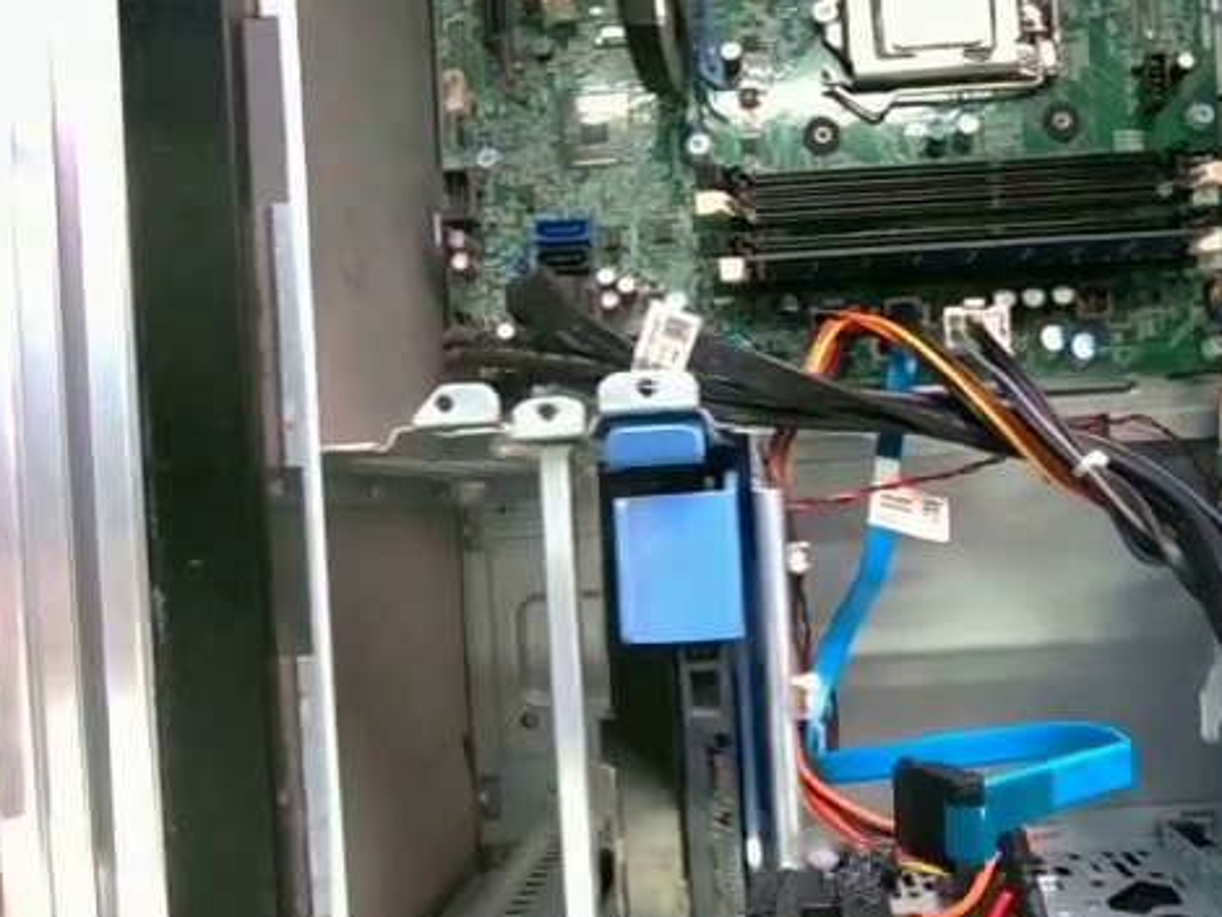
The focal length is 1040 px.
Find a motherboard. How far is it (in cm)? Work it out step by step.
Pixel: (759, 100)
Edges: (441, 123), (1220, 123)
Apparent span = 1220 - 441 = 779 px
True span ≈ 24.2 cm
Distance from the camera = focal length · true span / apparent span = 1040 · 24.2 / 779 = 32.3 cm
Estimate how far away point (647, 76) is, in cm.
28.6
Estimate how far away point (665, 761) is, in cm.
18.7
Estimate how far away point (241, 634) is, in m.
0.166
